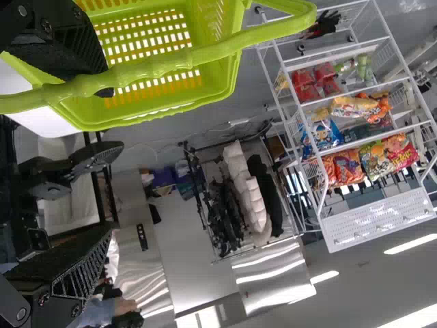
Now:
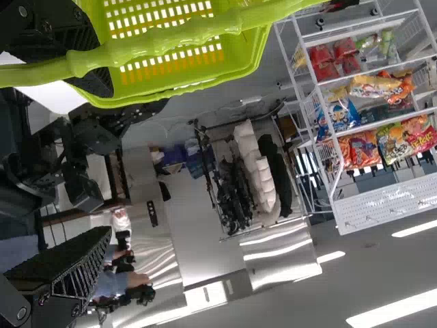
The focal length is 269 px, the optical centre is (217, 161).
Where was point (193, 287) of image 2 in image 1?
[185, 314]
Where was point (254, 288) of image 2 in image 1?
[248, 313]
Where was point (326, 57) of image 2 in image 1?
[307, 80]
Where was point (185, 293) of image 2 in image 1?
[176, 320]
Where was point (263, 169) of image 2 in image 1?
[253, 189]
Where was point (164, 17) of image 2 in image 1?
[146, 47]
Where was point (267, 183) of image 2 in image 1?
[257, 203]
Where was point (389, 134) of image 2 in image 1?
[371, 152]
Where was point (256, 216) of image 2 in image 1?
[247, 237]
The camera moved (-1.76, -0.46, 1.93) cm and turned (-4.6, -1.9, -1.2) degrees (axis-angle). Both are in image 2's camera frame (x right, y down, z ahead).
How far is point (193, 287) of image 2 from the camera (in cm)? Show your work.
In image 1: (185, 314)
Lens distortion: small
Without the rotation = (185, 314) rotated by (4.6, 1.9, 1.2) degrees = (192, 286)
Disparity in x = 192 - 193 = -1 px, too small to triangulate
Depth ~ 372.6 cm
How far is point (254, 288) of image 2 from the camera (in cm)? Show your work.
In image 1: (248, 313)
Lens distortion: small
Without the rotation = (248, 313) rotated by (4.6, 1.9, 1.2) degrees = (253, 287)
Disparity in x = 253 - 254 = -1 px, too small to triangulate
Depth ~ 368.1 cm
